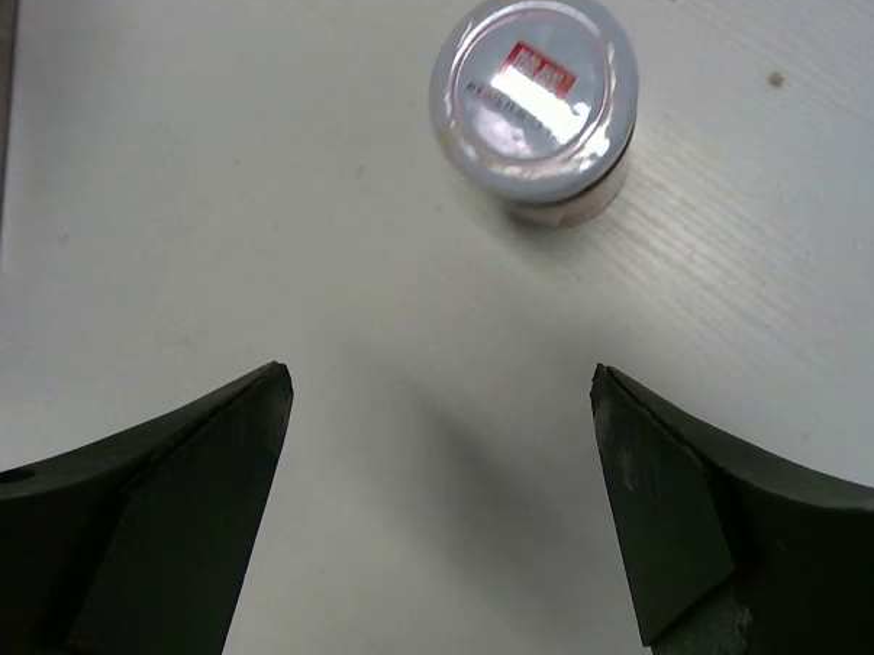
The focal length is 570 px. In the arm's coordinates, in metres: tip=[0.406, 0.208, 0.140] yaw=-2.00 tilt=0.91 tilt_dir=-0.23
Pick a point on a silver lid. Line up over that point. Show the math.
Silver lid: pixel (532, 96)
Spot straight below the gripper: (513, 351)
Offset right in the image ≈ 0.022 m
Offset up in the image ≈ 0.080 m
Image right, in the arm's axes = (cos(yaw), sin(yaw)) = (cos(-2.00), sin(-2.00)) = (-0.416, -0.909)
Image up, in the arm's axes = (-sin(yaw), cos(yaw)) = (0.909, -0.416)
Move = offset right × image right + offset up × image up = 0.022 × (-0.416, -0.909) + 0.080 × (0.909, -0.416) = (0.064, -0.053) m
Target = tip + move = (0.406, 0.208) + (0.064, -0.053) = (0.470, 0.155) m
Length of the move = √(0.064² + (-0.053)²) = 0.083 m
Lined up already (within 0.02 m)? 0.083 ≥ 0.02, so no
